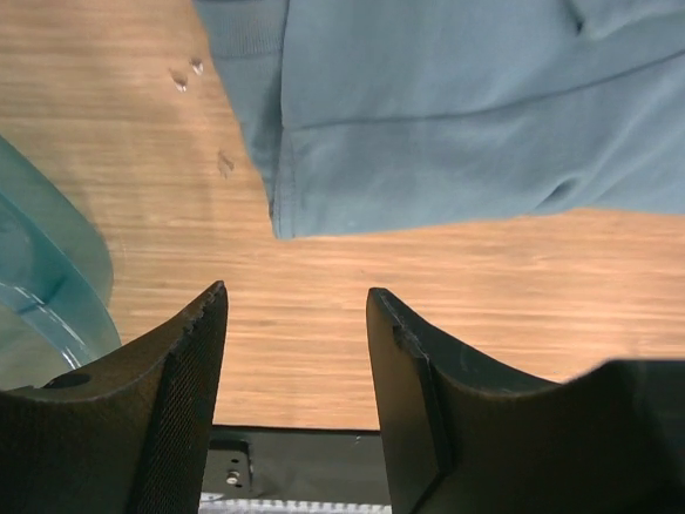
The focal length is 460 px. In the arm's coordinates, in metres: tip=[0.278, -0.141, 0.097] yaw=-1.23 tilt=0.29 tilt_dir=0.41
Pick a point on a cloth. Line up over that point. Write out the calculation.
Cloth: at (418, 88)
Spot straight below the gripper: (305, 179)
Offset right in the picture ≈ 0.045 m
Offset up in the picture ≈ 0.046 m
Picture right, in the arm's axes = (cos(yaw), sin(yaw)) = (cos(-1.23), sin(-1.23)) = (0.334, -0.942)
Picture up, in the arm's axes = (-sin(yaw), cos(yaw)) = (0.942, 0.334)
Move = offset right * picture right + offset up * picture up = 0.045 * (0.334, -0.942) + 0.046 * (0.942, 0.334) = (0.058, -0.027) m
Target = tip + move = (0.278, -0.141) + (0.058, -0.027) = (0.336, -0.168) m
Distance to move = sqrt(0.058^2 + (-0.027)^2) = 0.064 m
Lined up to begin with (within 0.02 m)? 0.064 >= 0.02, so no
